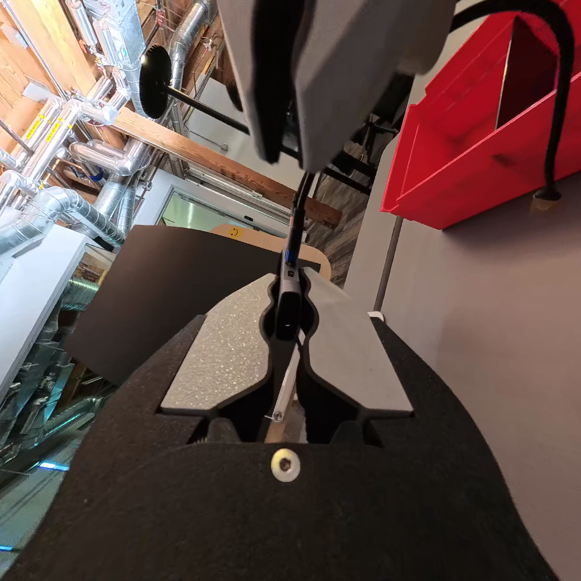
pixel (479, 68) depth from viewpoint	34.1 cm
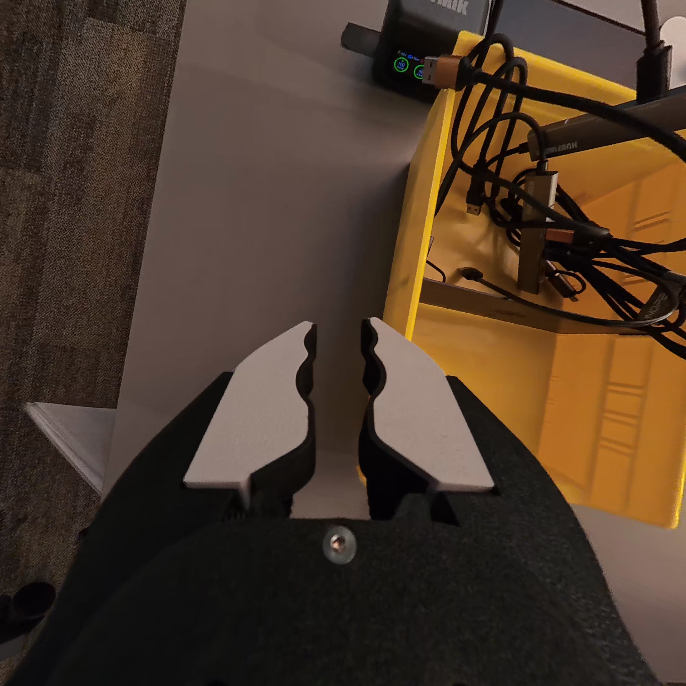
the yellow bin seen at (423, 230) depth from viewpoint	17.0 cm
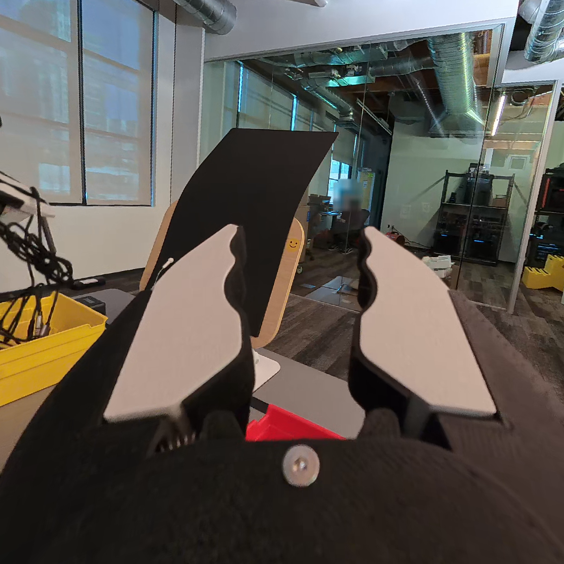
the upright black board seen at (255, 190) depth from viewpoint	61.4 cm
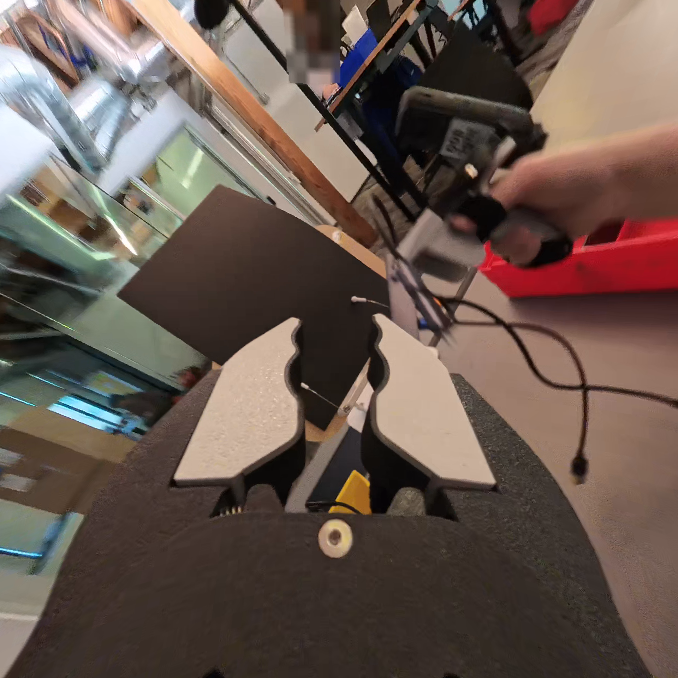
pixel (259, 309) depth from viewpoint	47.8 cm
